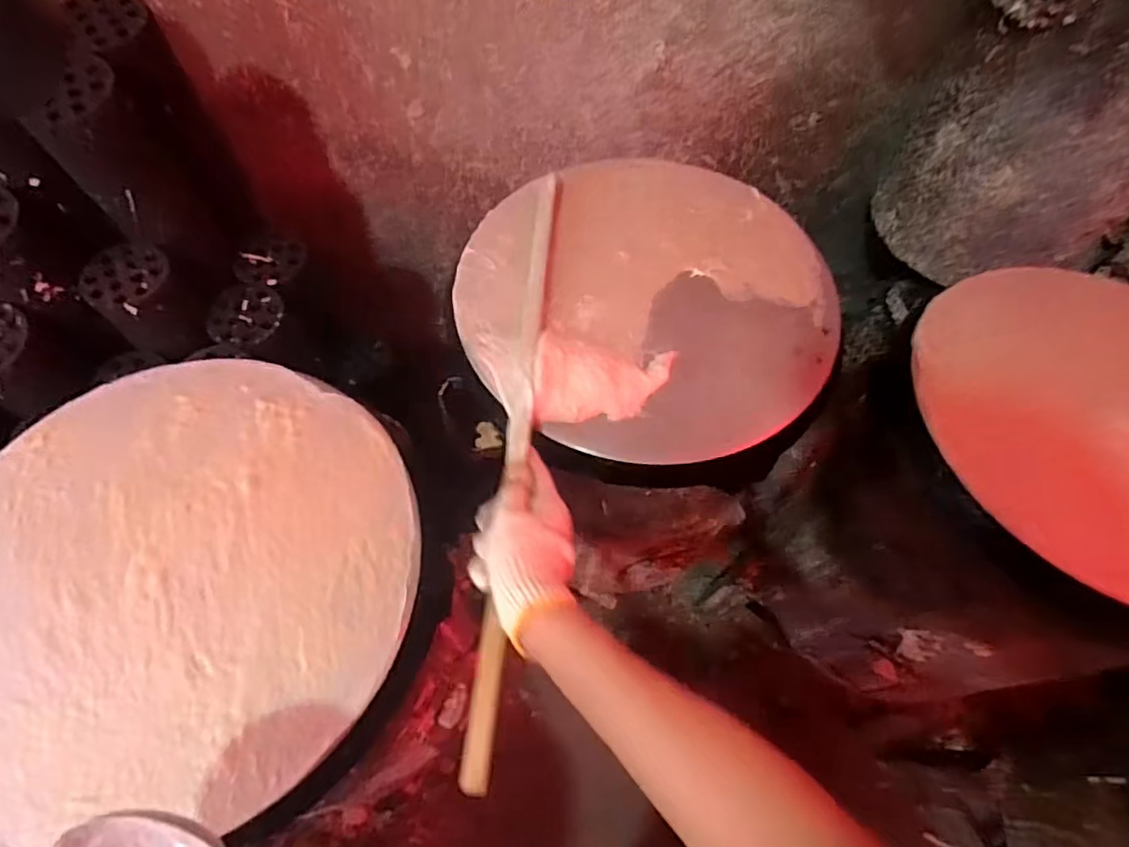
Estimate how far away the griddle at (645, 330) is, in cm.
63.7
